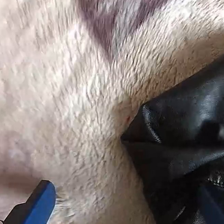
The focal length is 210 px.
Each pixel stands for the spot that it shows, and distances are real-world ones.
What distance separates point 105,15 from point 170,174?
114 mm

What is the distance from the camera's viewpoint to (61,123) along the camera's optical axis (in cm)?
12.6

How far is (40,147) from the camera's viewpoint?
0.402 feet

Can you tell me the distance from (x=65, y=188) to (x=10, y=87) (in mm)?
75

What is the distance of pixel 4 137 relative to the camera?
0.12 metres

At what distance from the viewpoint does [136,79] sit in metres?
0.13

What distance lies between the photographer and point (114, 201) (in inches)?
4.75

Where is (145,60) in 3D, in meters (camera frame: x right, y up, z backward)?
(0.022, 0.035, -0.136)

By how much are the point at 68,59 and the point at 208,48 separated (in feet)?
0.34

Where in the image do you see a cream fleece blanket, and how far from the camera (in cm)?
[3,63], 12.9 cm

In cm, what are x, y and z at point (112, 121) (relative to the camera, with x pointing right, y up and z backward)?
(0.0, -0.6, -12.8)

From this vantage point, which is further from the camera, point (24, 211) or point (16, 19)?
point (16, 19)

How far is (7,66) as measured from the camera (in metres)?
0.13

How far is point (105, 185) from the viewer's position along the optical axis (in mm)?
122

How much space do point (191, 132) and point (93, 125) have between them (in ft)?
0.19

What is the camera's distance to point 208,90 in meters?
0.11

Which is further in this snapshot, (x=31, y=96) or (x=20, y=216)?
(x=31, y=96)
